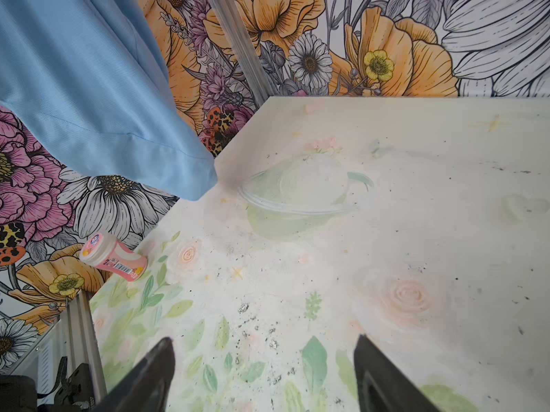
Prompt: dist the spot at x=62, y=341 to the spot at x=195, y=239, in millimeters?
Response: About 356 millimeters.

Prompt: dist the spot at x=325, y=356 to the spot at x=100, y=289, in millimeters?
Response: About 534 millimeters.

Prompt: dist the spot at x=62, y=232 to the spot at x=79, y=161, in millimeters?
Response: About 305 millimeters.

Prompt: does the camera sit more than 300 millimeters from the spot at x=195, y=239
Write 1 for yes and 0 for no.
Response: 1

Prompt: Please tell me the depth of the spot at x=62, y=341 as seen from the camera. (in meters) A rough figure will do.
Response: About 0.46 meters.

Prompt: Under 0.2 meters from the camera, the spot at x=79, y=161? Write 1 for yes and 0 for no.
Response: 0

